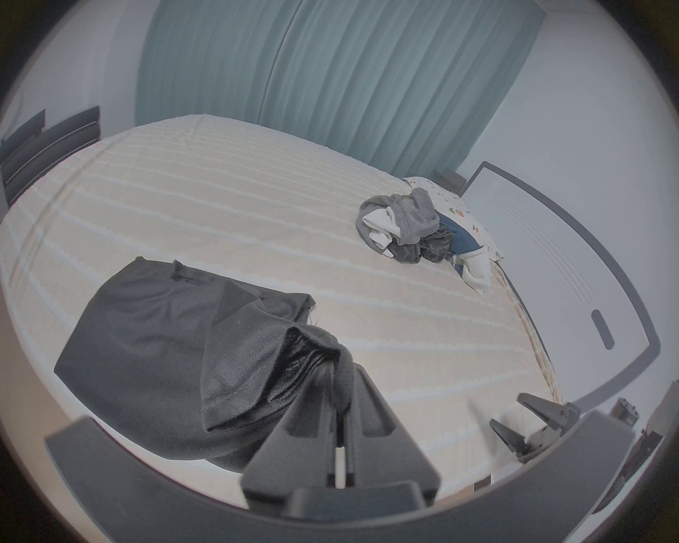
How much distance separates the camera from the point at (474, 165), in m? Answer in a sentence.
The point at (474, 165) is at a depth of 1.116m.
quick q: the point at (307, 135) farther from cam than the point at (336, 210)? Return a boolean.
true
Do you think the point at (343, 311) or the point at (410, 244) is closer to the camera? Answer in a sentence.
From the camera's viewpoint, the closer of the point at (343, 311) and the point at (410, 244) is the point at (343, 311).
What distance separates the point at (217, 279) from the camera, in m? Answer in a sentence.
The point at (217, 279) appears at a camera distance of 0.207m.
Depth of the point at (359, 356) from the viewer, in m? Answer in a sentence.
The distance between the lens and the point at (359, 356) is 0.237m.
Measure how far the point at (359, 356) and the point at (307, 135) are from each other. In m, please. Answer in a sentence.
As the crow flies, the point at (359, 356) to the point at (307, 135) is 1.614m.
